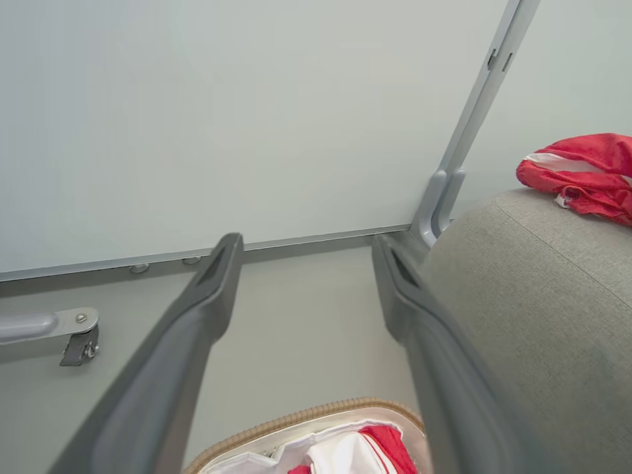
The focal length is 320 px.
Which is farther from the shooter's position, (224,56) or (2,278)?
(2,278)

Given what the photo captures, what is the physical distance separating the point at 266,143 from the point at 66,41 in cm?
30.0

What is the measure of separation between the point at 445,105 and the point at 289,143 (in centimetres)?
33.7

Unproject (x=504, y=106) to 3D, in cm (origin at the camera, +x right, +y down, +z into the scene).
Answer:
(42.3, -29.2, 71.9)

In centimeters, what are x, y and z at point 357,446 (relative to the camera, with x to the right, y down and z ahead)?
(4.7, 23.5, 36.4)

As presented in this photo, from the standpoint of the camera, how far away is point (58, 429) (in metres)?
0.418

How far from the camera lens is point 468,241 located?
48.8 centimetres

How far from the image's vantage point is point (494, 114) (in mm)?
722

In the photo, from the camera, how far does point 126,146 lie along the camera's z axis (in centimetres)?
45.4

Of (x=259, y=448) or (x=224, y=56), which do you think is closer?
(x=259, y=448)

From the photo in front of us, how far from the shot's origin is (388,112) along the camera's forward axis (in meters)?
0.608

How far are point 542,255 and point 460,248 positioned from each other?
109mm

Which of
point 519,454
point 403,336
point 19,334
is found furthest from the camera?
point 19,334

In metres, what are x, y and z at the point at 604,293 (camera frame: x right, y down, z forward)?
(0.317, 0.062, 0.357)

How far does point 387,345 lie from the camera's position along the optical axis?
63.7 cm

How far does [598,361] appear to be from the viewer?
0.343 m

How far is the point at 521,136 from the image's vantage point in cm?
80.4

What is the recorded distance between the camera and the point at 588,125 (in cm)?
87.9

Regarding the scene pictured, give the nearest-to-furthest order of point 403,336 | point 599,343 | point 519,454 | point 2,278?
point 519,454, point 403,336, point 599,343, point 2,278

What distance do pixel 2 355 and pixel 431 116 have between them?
878 mm

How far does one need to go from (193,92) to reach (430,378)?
1.610 feet

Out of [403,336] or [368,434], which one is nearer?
[403,336]

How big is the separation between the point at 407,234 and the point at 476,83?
38.7 cm
